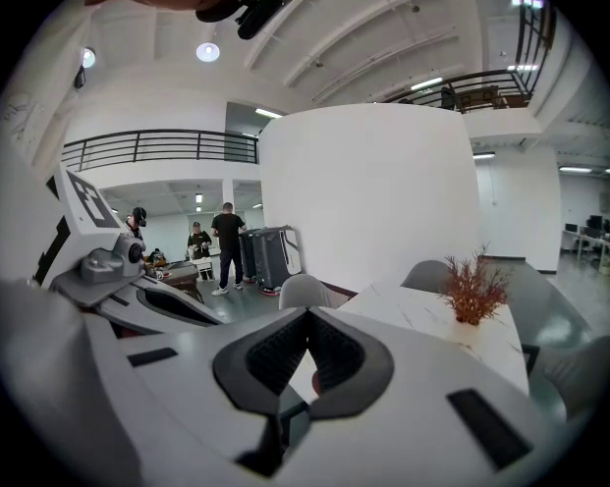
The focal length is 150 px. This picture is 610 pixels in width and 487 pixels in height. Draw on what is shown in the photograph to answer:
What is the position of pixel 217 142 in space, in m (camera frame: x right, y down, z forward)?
(-2.548, -2.879, 3.402)

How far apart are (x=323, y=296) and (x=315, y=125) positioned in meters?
2.634

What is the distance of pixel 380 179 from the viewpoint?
4.847ft

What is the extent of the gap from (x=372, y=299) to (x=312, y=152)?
96.09 inches

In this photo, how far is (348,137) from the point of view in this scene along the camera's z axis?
1.696 m

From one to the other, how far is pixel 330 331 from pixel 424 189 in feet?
5.348

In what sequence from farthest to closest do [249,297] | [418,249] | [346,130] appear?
[249,297], [346,130], [418,249]

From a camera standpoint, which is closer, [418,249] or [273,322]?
[273,322]

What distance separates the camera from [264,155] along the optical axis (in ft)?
12.065

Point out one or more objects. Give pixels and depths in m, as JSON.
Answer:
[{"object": "dark machine", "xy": [268, 256], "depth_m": 2.457}]

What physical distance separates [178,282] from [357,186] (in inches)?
99.94

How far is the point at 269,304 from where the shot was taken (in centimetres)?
223.5

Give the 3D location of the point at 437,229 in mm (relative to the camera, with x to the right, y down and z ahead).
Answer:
(1229, -118, 1097)

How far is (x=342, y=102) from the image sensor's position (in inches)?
183.10

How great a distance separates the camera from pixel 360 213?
1787 millimetres

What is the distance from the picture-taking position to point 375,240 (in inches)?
65.60

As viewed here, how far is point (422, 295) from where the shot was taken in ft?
1.998

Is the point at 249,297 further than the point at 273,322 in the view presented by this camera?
Yes
